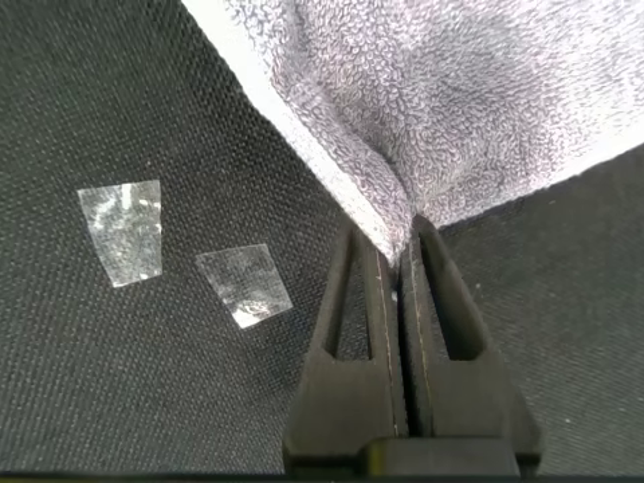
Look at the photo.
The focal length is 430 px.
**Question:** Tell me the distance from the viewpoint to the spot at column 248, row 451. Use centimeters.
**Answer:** 14.9 centimeters.

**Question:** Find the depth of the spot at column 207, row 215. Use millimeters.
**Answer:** 128 millimeters.

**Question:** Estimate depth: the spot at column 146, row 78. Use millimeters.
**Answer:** 116 millimeters.

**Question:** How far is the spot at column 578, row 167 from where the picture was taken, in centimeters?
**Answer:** 12.9 centimeters.

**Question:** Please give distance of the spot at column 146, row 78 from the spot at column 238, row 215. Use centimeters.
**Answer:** 4.3 centimeters.

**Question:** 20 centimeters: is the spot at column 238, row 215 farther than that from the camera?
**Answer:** No.

